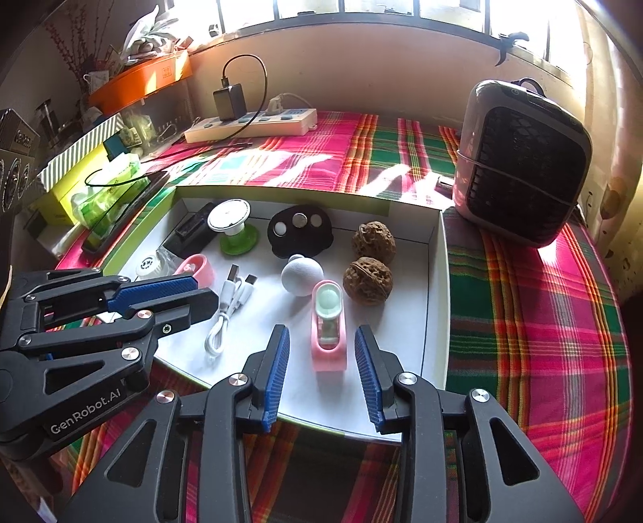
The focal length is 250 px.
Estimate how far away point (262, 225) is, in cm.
20.4
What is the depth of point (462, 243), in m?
0.181
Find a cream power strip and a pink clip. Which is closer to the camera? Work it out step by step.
Cream power strip: pixel (293, 122), depth ≈ 31.9 cm
Pink clip: pixel (329, 324), depth ≈ 12.5 cm
Comparison: 12.5 < 31.9
Closer: pink clip
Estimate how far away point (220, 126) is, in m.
0.356
